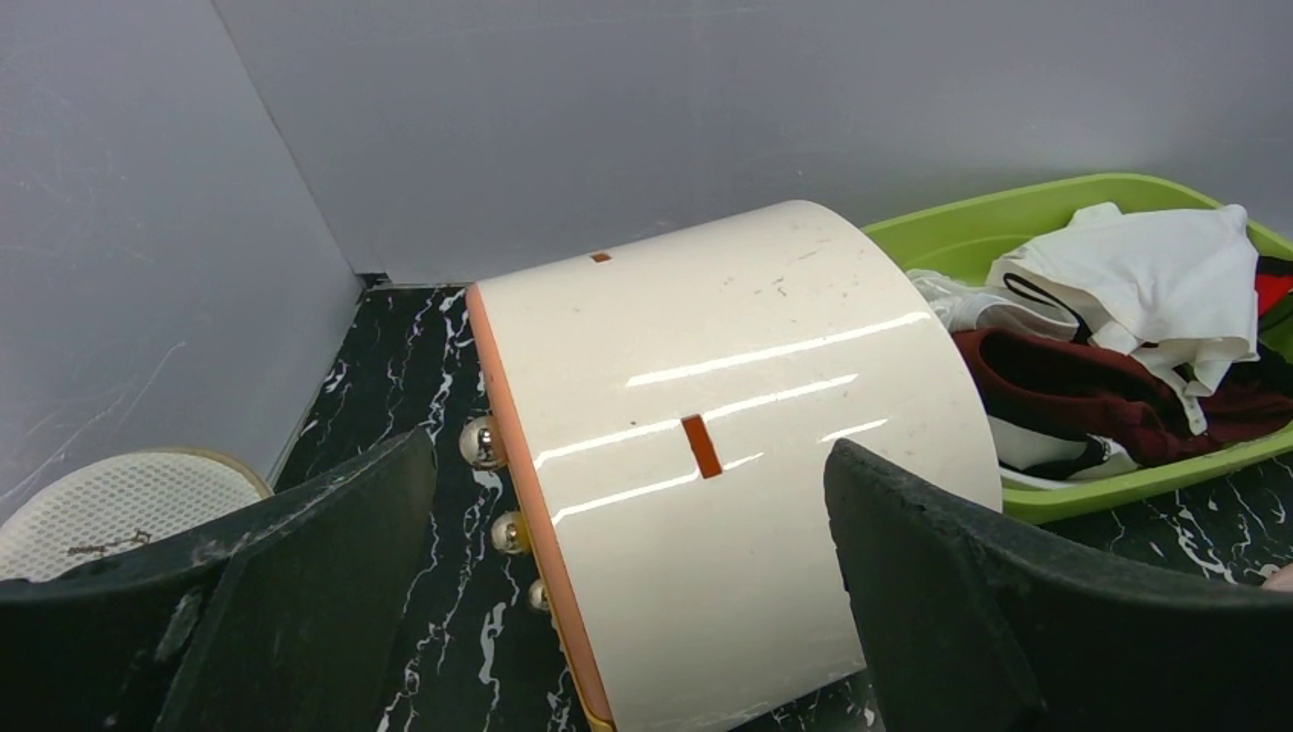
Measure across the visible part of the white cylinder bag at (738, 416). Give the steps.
True size ~ 20.1 cm
Opposite edges: (681, 232), (822, 685)
Size in the image = sqrt((822 - 681)**2 + (685 - 232)**2) = 474 px
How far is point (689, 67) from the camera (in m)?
0.536
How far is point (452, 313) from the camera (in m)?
0.647
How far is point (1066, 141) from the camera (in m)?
0.561
